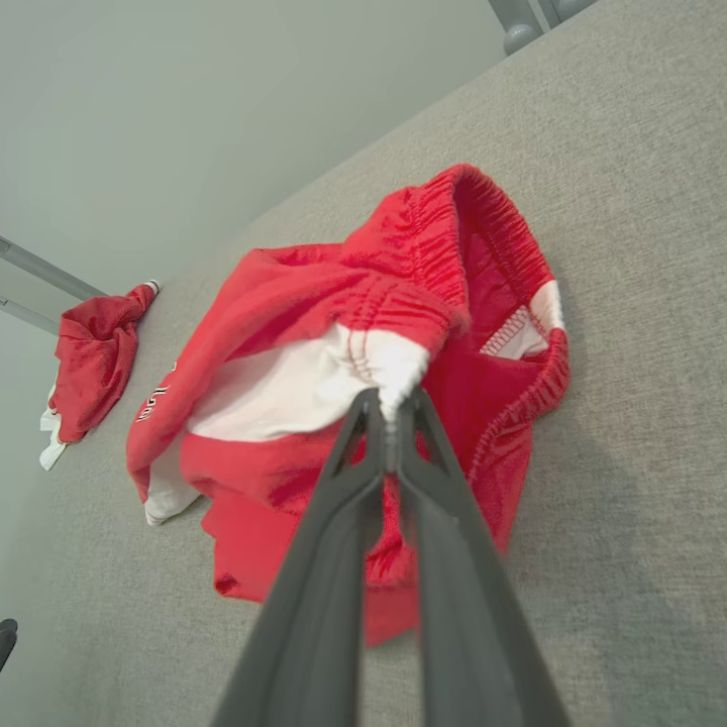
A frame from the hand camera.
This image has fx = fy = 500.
What does the red garment located at <97, 324> measure lengthwise, in inches? A rough figure will do. Just the number. 6
Can the hand, opened 2 inches, get around the red garment located at <97, 324>? no
i need the depth for the red garment located at <97, 324>
[inches] A rough figure will do. Just the number. 20
